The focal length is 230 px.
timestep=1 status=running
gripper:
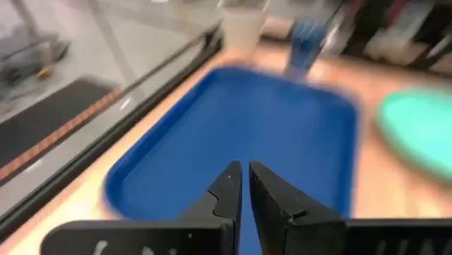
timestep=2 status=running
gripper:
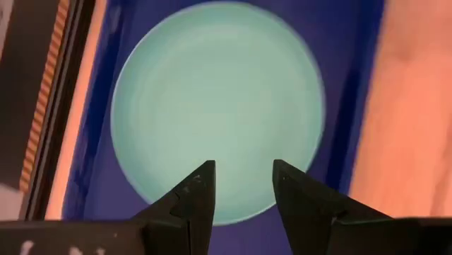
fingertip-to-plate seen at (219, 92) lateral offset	2.1 cm to the left
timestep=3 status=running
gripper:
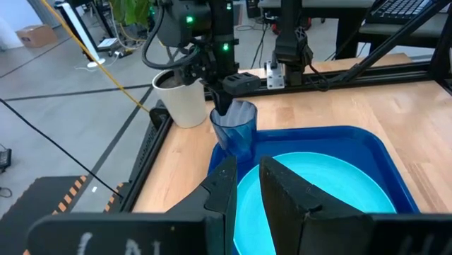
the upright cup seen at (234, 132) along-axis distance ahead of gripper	31.3 cm
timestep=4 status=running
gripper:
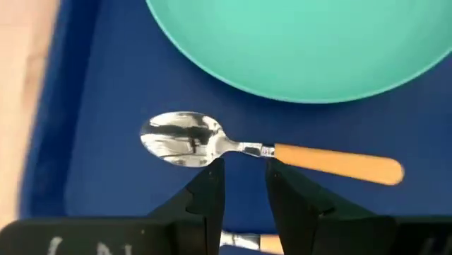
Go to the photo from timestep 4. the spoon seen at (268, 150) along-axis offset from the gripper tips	6.6 cm
